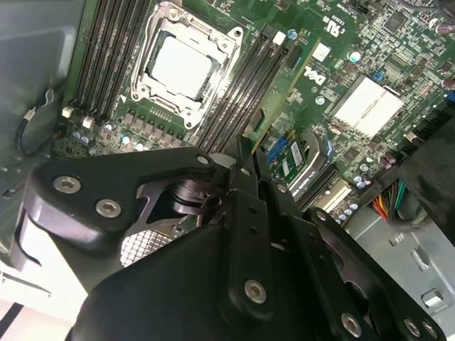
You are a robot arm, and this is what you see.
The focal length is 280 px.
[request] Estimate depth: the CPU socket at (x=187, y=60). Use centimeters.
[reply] About 23.7 centimeters
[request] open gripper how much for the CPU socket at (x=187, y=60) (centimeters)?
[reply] About 7.9 centimeters
